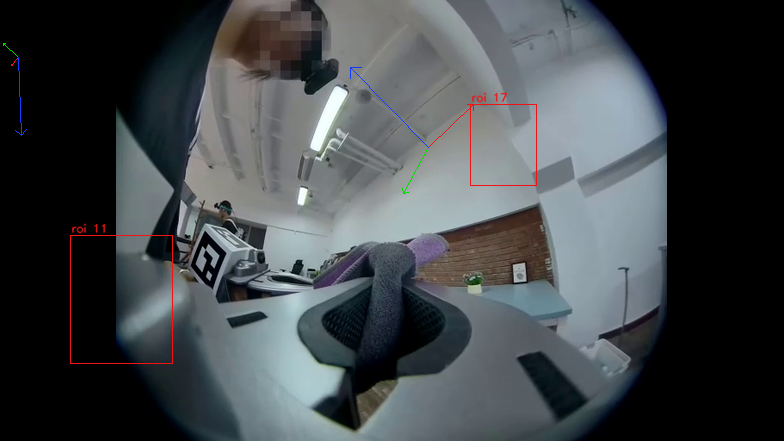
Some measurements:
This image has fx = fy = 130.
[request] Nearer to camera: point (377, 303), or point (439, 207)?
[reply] point (377, 303)
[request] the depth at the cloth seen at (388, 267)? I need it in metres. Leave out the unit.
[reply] 0.095
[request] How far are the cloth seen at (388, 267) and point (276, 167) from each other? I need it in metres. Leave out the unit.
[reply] 4.491
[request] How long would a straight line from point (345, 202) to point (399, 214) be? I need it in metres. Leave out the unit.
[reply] 2.737
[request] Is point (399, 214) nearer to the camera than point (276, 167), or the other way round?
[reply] point (399, 214)
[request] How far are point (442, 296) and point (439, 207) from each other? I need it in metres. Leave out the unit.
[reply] 1.690
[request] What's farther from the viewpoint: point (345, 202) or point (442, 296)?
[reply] point (345, 202)
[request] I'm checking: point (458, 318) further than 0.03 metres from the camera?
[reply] yes
